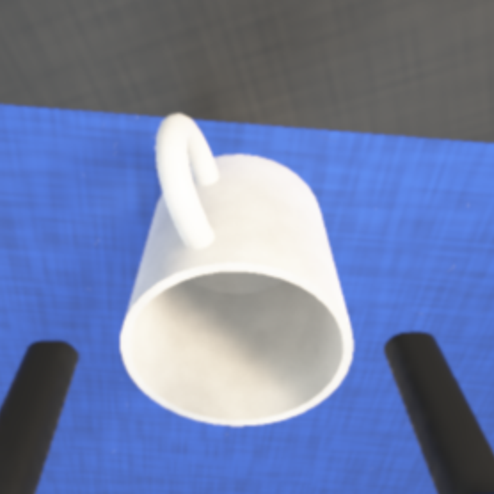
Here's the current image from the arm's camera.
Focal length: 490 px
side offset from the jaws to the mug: right 0.4cm
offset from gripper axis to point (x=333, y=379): right 3.8cm, then down 5.0cm
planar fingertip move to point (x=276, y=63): right 2.0cm, then up 4.4cm
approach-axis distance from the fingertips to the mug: 9.0cm
